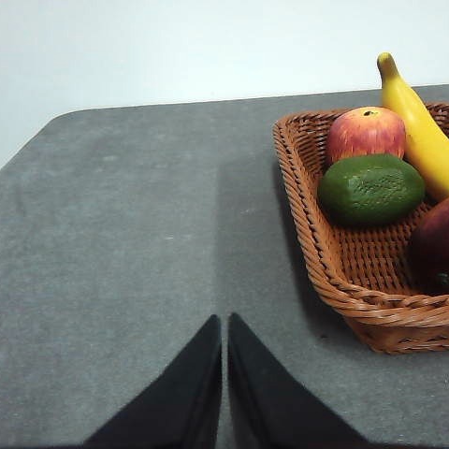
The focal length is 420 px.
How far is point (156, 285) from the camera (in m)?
0.321
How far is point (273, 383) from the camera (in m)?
0.084
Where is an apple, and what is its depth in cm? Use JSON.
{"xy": [369, 130], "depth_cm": 36.3}
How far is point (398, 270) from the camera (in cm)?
30.2
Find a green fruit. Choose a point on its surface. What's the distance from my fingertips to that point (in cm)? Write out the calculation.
Where the fingertips would meet: pixel (228, 327), depth ≈ 12.3 cm
Green fruit: pixel (372, 189), depth ≈ 31.6 cm
Ahead = object depth − fingertip depth = 31.6 − 12.3 = 19.3 cm
Right of the fingertips ≈ 10.9 cm
Down from the fingertips ≈ -5.6 cm
Distance = √(ahead² + right² + down²) = √(19.3² + 10.9² + (-5.6)²) = 22.9 cm
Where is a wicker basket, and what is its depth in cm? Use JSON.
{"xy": [360, 275], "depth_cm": 29.9}
